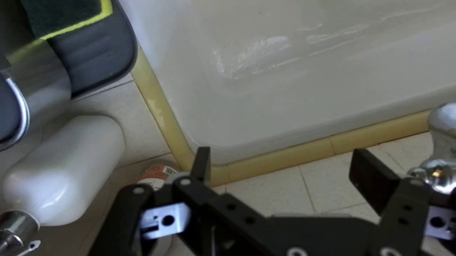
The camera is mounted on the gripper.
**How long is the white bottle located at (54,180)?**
approximately 137mm

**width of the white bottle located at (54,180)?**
approximately 81mm

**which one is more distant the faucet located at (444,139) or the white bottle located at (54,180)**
the white bottle

